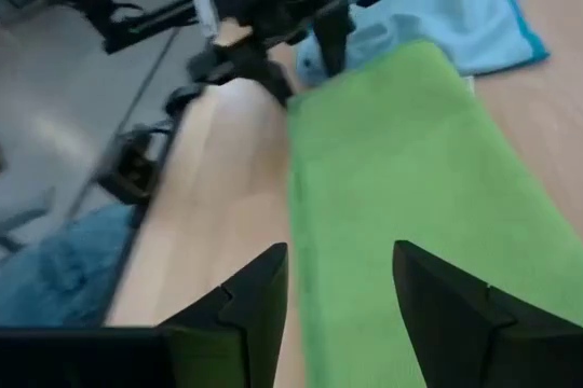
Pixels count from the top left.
1. How far do you have to raise or lower the gripper, in its own frame, to point straight at the blue towel at (485, 38) (cm)? Count down as positive.
-7.6
2. What's the move from fingertips to the cloth at (51, 285), per gripper axis (cm)? Count right and down and forward as positive.
-26.7, 15.0, 19.7
3. How far does the hand need to go straight ahead to be even with the green towel at (410, 174) (cm)?
13.6
4. How far forward until the jaws are level with the blue towel at (485, 38) (cm)?
21.0
5. Is the blue towel at (485, 38) leftwards compared to the claw? (yes/no)
no
6. For the next grasp on the green towel at (410, 174), shift left or shift right?
right
